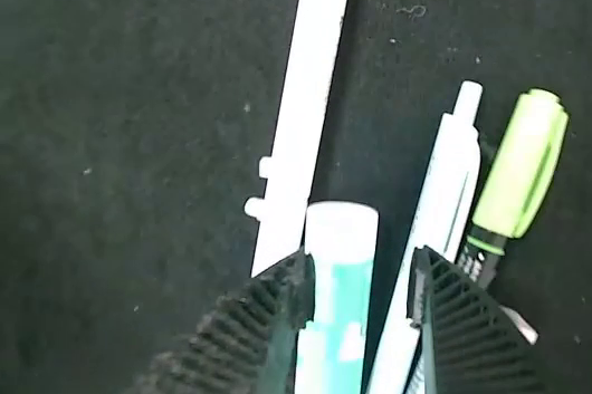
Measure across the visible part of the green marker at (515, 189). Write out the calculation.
Physical size ~ 1.7 cm
Edges: (487, 178), (542, 200)
Apparent size = sqrt((542 - 487)**2 + (200 - 178)**2) = 59 px
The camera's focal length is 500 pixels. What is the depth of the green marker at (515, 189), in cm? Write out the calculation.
Depth = focal length * physical size / apparent size = 500 * 1.7 / 59 = 14.4 cm
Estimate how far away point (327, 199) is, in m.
0.156
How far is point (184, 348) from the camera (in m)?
0.099
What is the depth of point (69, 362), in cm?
16.7
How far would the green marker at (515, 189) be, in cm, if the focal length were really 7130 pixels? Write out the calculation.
Depth = focal length * physical size / apparent size = 7130 * 1.7 / 59 = 205.4 cm
